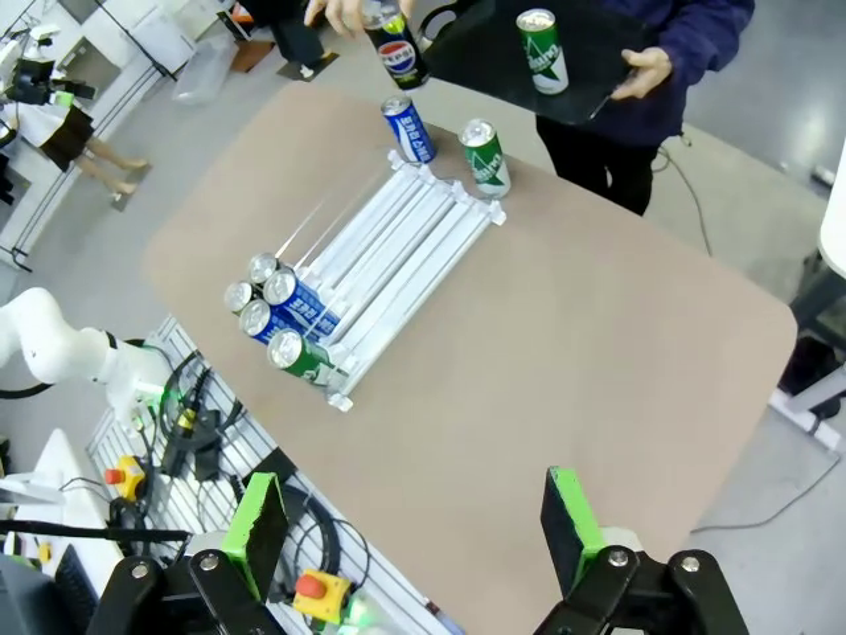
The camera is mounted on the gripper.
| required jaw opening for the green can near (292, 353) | 4.8 cm. |
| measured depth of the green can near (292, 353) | 58.4 cm. |
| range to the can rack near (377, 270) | 75.1 cm. |
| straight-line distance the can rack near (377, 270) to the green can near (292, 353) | 22.6 cm. |
